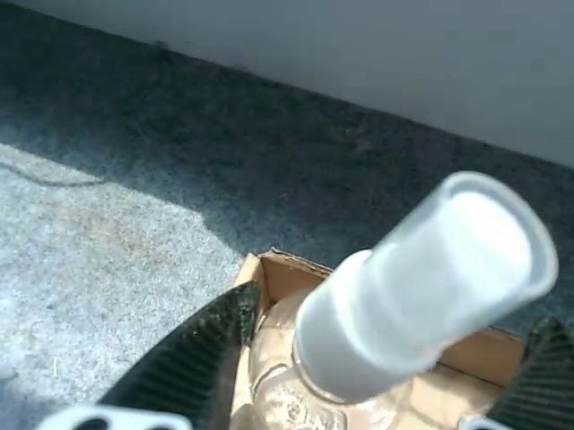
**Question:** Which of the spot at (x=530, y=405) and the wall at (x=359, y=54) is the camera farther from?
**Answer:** the wall at (x=359, y=54)

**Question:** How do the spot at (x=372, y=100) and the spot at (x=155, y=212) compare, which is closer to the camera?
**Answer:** the spot at (x=155, y=212)

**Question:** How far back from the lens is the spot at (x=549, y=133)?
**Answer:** 234 millimeters

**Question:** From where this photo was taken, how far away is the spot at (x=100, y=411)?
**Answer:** 66 millimeters

